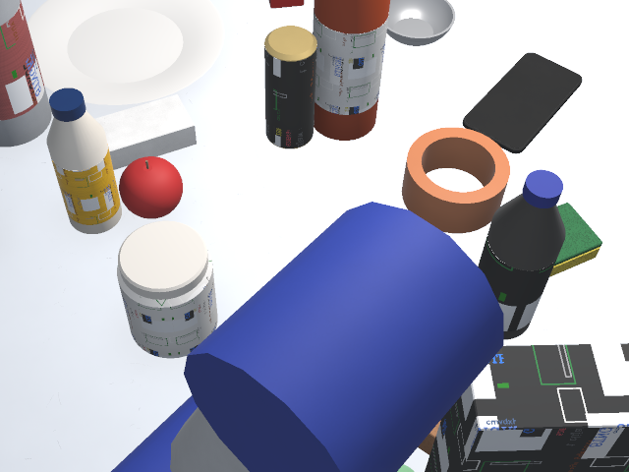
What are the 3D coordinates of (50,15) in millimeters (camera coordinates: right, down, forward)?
(-323, -270, 1085)

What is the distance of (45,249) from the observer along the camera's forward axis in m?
0.885

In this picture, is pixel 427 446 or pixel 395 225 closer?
pixel 395 225

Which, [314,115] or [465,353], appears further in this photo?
[314,115]

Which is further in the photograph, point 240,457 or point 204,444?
point 204,444

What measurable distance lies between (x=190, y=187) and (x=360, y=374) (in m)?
0.613

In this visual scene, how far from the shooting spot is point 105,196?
0.865m

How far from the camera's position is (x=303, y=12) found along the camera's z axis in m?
1.126

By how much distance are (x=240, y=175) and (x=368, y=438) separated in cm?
62.5

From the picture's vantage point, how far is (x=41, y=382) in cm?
79.4

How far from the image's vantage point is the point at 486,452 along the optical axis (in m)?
0.508

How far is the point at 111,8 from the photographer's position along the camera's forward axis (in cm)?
111.2

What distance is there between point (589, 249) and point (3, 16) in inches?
24.11

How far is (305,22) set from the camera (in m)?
1.115

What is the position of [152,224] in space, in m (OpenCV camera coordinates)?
(-0.140, -0.010, 0.768)

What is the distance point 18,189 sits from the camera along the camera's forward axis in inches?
36.67

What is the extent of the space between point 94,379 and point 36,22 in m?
0.495
